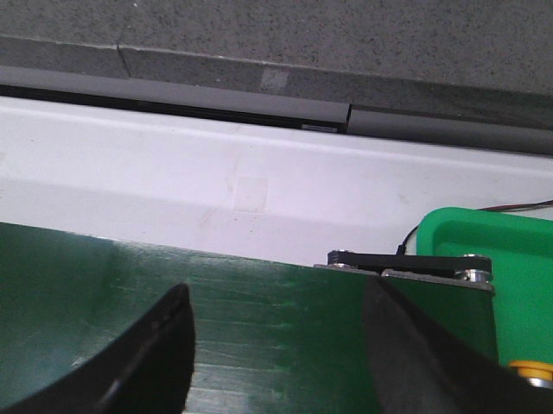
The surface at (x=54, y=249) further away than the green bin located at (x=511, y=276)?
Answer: No
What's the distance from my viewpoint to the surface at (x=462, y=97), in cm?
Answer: Around 38.0cm
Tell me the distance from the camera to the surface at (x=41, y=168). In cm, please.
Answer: Around 43.6cm
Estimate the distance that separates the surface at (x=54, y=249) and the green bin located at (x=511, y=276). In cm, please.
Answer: Around 37.5cm
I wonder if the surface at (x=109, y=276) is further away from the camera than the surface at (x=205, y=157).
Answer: No
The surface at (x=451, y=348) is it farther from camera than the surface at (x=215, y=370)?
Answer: No
